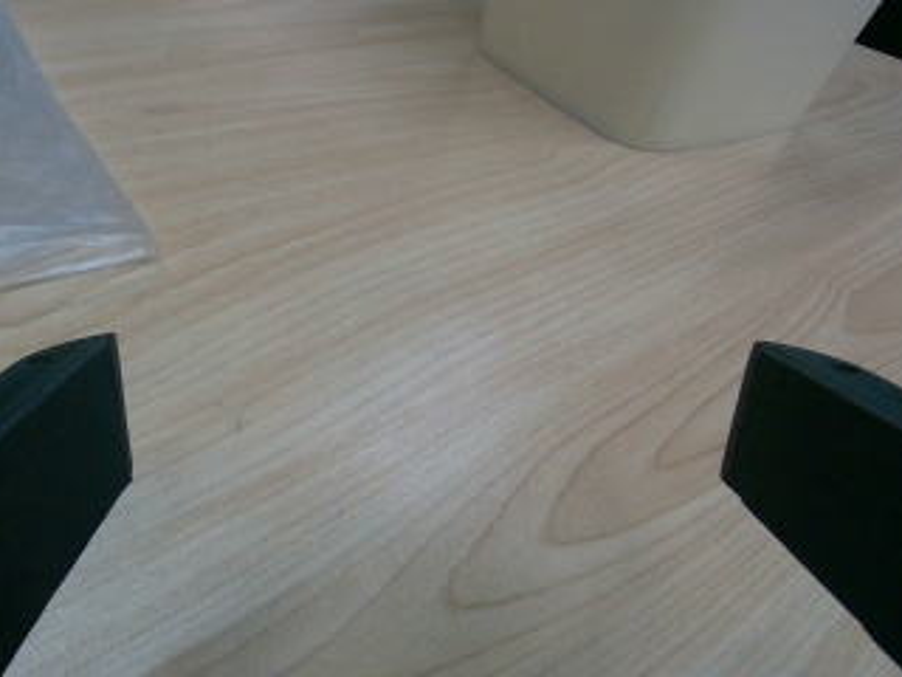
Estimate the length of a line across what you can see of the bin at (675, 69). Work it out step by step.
Actual size ≈ 15.6 cm
Edge pixels: (511, 74), (830, 74)
Size in pixels = 830 − 511 = 319 px
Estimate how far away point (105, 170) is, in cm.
22.0
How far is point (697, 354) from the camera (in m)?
0.187
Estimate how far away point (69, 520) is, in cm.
7.7
